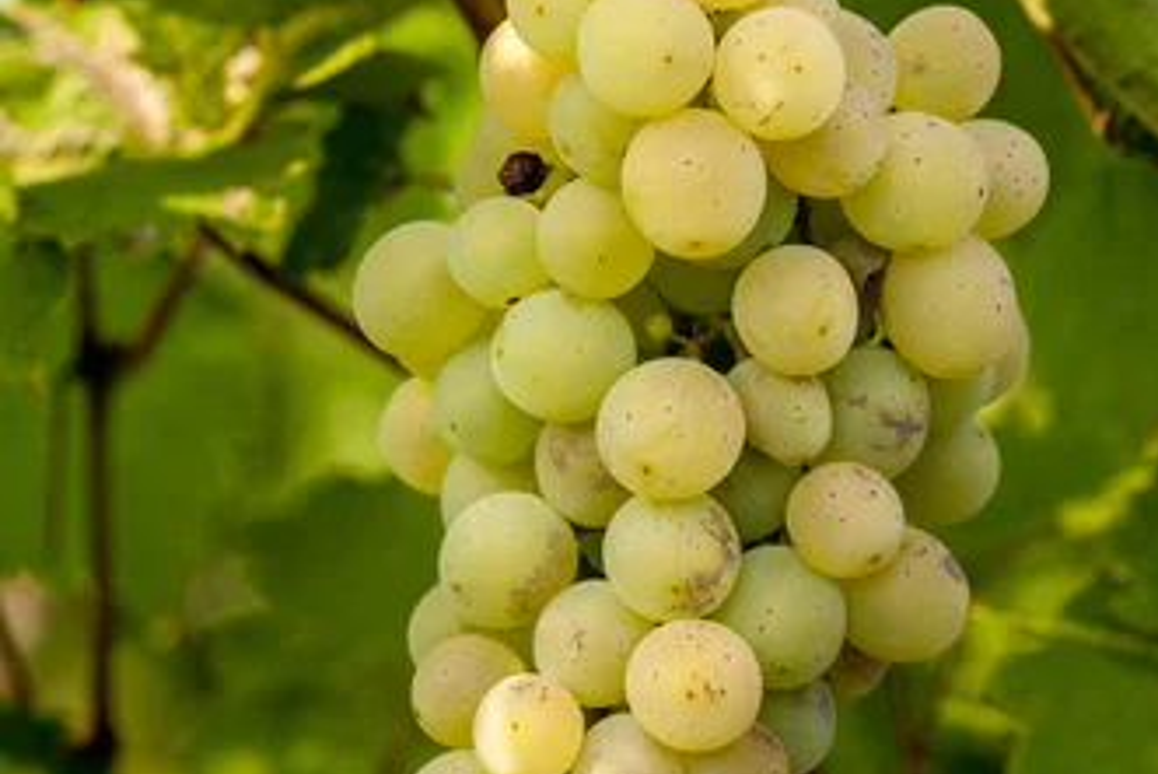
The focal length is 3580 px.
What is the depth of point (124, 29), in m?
0.60
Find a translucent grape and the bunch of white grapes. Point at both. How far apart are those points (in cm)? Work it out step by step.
Translucent grape: at (694, 183), depth ≈ 42.0 cm
Bunch of white grapes: at (680, 365), depth ≈ 42.8 cm
Offset in the image plane ≈ 2.2 cm
Depth offset = 42.8 - 42.0 = 0.8 cm
Straight-line distance = √(offset in the image plane² + depth offset²) = √(2.2² + 0.8²) = 2.3 cm
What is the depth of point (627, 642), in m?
0.43
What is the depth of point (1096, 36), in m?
0.54
